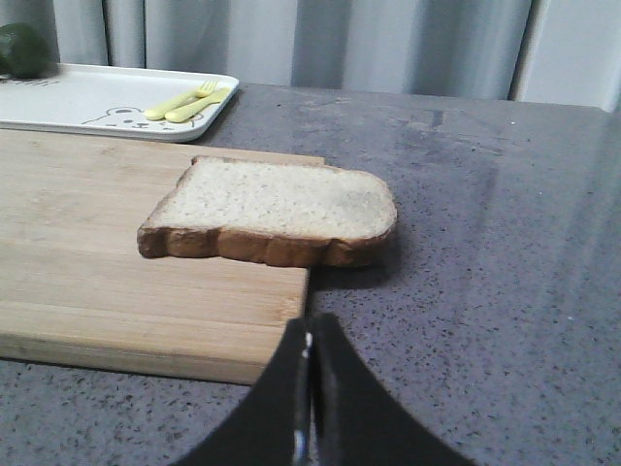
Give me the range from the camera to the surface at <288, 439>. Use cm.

6.6 centimetres

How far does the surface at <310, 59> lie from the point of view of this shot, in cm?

72.2 centimetres

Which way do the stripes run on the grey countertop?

The grey countertop has no stripes; it is speckled.

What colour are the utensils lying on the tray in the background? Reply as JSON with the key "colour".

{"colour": "yellow"}

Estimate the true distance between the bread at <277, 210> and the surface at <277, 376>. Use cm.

19.3 centimetres

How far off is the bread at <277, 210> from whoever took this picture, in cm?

27.5 centimetres

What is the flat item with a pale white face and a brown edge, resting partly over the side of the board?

It is a slice of bread.

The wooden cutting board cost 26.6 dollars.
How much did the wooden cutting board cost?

26.6 dollars

